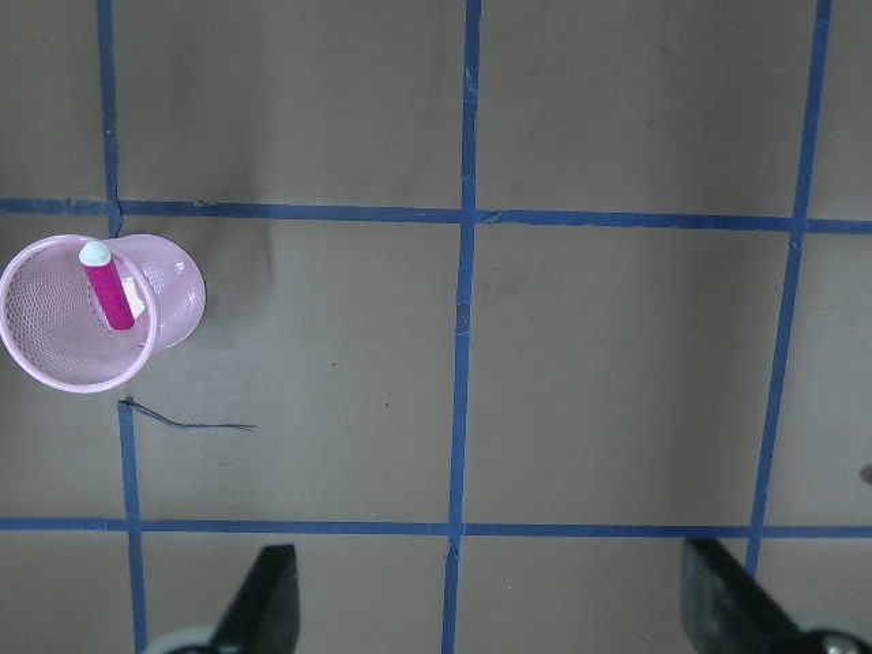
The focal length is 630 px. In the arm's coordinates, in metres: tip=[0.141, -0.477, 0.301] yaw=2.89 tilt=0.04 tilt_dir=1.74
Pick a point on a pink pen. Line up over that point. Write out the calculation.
Pink pen: at (96, 258)
Going straight down, the gripper lands at: (449, 350)
Error right in the image ≈ -0.190 m
Error up in the image ≈ 0.075 m
Image right, in the arm's axes = (cos(yaw), sin(yaw)) = (cos(2.89), sin(2.89)) = (-0.969, 0.249)
Image up, in the arm's axes = (-sin(yaw), cos(yaw)) = (-0.249, -0.969)
Move = error right × image right + error up × image up = -0.190 × (-0.969, 0.249) + 0.075 × (-0.249, -0.969) = (0.165, -0.120) m
Goal = tip + move = (0.141, -0.477) + (0.165, -0.120) = (0.306, -0.597) m
Distance to move = √(0.165² + (-0.120)²) = 0.204 m
Lined up before the move (within 0.02 m)? 0.204 ≥ 0.02, so no
